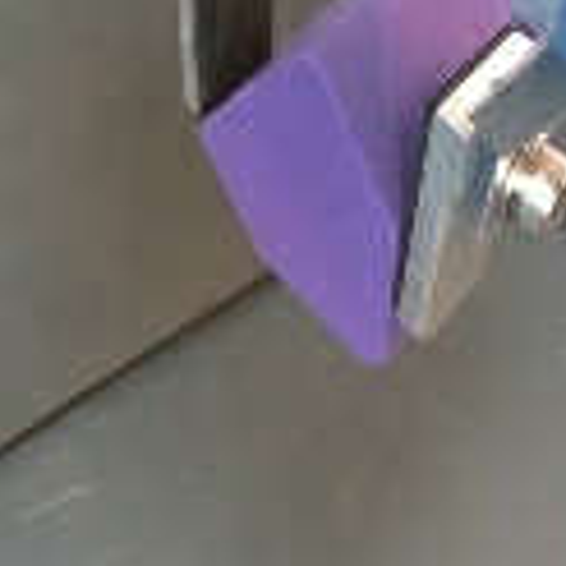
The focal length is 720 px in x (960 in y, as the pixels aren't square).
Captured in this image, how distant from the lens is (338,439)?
0.321m

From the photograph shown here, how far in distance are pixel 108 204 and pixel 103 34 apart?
2.13 inches

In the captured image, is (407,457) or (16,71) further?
(407,457)

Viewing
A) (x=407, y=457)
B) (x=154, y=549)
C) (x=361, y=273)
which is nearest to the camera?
(x=361, y=273)

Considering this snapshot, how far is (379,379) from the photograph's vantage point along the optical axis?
1.100 ft

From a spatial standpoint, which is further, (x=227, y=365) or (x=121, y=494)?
(x=227, y=365)

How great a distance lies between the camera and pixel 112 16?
31.0 cm

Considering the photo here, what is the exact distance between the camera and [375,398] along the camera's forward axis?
0.331 metres

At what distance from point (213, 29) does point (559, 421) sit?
24.2cm

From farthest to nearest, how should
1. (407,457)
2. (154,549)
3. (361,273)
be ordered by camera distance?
(407,457) → (154,549) → (361,273)

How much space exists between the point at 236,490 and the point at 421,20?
0.208 meters

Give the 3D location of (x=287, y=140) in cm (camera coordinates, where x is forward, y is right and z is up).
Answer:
(14.0, 0.1, 2.0)

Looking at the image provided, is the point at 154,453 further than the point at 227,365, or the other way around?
the point at 227,365

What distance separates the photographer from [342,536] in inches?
11.83

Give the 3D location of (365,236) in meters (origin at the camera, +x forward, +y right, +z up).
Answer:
(0.136, 0.016, 0.006)

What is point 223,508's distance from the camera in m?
0.304

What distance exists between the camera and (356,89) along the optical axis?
126 millimetres

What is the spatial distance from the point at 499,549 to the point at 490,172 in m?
0.225

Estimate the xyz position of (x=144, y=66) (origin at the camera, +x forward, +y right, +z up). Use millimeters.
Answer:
(318, -60, 71)

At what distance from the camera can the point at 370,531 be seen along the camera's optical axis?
0.302 m

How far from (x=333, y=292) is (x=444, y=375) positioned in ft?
0.648

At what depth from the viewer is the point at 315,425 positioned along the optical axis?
324 mm

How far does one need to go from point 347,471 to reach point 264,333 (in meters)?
0.066
